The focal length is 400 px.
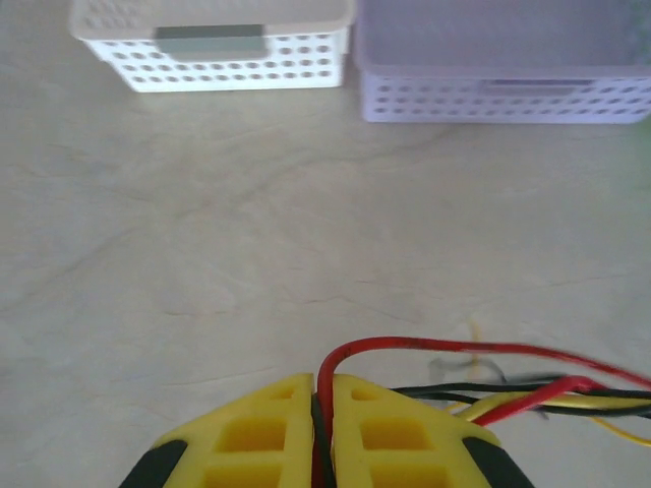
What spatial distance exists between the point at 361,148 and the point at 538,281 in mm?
177

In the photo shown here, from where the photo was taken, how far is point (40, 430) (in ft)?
0.963

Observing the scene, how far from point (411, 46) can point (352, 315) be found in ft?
0.829

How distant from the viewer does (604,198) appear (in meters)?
0.324

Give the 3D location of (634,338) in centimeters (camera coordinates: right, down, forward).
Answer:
(23.4, 6.9, 29.4)

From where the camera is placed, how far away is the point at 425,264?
315 millimetres

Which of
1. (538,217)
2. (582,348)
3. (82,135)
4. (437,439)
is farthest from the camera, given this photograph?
(82,135)

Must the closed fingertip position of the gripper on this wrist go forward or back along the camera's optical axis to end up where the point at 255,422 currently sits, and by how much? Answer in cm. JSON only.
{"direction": "back", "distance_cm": 2.1}

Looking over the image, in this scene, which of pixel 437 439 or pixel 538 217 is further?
pixel 538 217

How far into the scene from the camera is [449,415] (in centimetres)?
7.1

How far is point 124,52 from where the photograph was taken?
12.05 inches

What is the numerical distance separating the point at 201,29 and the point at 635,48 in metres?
0.361

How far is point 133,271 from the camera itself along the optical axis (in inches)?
12.71

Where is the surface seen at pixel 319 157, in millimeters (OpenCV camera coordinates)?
(0, -76, 343)

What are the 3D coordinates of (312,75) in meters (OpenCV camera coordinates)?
(-0.006, -0.145, 0.339)

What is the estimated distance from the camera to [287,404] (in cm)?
7.5

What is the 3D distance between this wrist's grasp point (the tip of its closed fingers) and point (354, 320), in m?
0.216

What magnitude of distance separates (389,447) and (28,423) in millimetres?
334

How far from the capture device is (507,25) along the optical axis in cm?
36.9

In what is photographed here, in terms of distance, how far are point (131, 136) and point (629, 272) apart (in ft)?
1.406

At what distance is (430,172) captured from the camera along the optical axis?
336mm

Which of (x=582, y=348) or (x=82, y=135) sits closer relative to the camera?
(x=582, y=348)

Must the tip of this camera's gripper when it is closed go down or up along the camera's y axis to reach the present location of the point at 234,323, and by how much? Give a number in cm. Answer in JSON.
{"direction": "down", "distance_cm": 2.6}

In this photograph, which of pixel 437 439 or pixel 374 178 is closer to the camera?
pixel 437 439

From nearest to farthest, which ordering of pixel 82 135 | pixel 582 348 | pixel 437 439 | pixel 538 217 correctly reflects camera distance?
pixel 437 439 < pixel 582 348 < pixel 538 217 < pixel 82 135

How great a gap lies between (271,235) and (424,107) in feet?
0.528

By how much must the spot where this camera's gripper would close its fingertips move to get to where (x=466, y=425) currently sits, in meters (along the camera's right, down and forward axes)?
(0.024, -0.004, -0.025)
